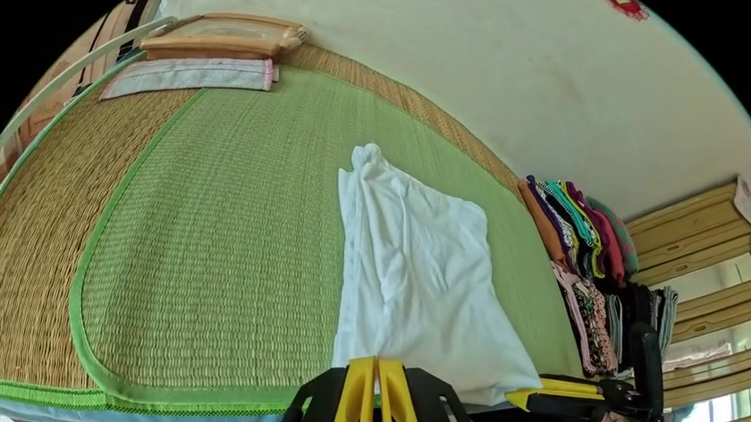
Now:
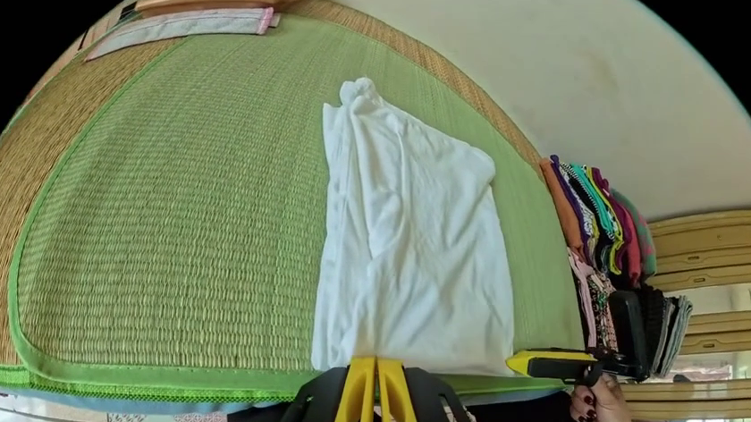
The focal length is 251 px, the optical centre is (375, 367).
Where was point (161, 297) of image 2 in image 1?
[235, 333]
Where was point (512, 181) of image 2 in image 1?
[493, 210]
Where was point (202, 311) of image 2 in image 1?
[270, 344]
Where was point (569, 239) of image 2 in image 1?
[551, 253]
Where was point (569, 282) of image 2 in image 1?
[555, 293]
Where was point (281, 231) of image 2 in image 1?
[321, 280]
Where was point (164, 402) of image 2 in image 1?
[243, 417]
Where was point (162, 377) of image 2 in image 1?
[242, 396]
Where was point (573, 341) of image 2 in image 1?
[565, 347]
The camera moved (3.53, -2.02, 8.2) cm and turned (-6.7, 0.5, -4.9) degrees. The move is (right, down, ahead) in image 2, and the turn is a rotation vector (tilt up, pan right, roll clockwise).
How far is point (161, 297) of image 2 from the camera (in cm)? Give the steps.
Same point in image 1: (235, 333)
Lens distortion: too large to triangulate
Estimated depth ≈ 17.2 cm
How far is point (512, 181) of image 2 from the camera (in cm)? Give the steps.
Same point in image 1: (493, 210)
Lens distortion: too large to triangulate
Estimated depth ≈ 62.3 cm
